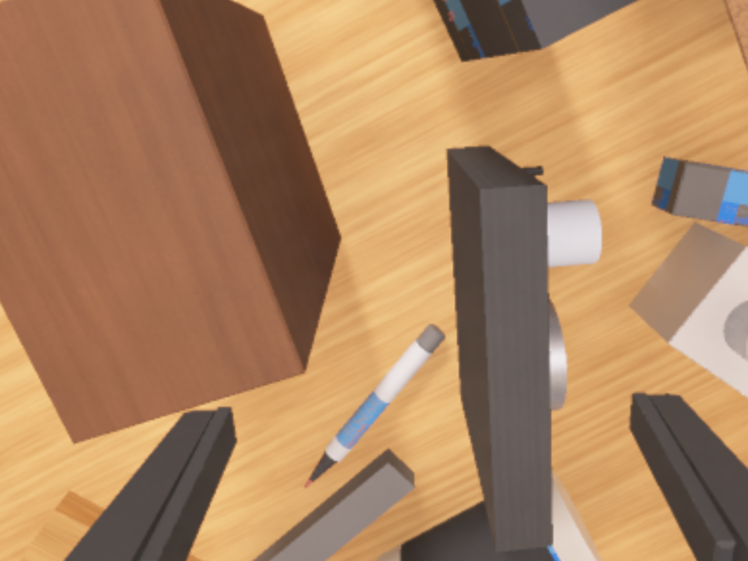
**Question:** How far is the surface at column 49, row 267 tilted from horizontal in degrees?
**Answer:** 0 deg.

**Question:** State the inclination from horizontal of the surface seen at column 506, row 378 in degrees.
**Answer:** 0 deg.

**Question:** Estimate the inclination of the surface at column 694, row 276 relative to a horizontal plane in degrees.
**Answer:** 90 deg.

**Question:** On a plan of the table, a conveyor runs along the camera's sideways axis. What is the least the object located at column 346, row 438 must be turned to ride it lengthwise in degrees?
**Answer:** 53 deg.

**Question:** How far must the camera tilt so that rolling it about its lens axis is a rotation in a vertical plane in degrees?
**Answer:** 72 deg.

